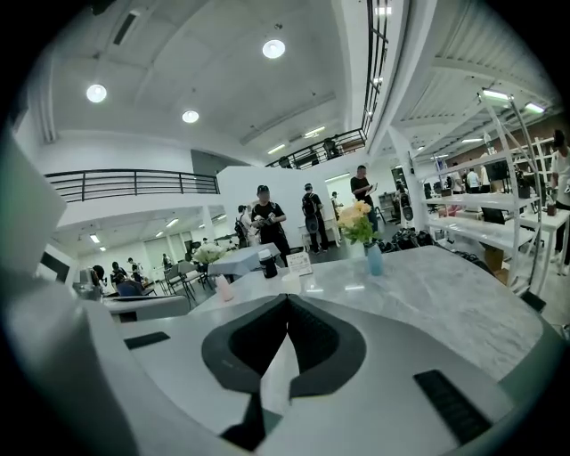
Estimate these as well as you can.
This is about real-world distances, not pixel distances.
distance between pixel (x=249, y=184) and pixel (x=223, y=290): 13.3 feet
pixel (x=185, y=269) range from camera: 8.1 feet
further back: pixel (x=248, y=253) or pixel (x=223, y=290): Pixel (x=248, y=253)
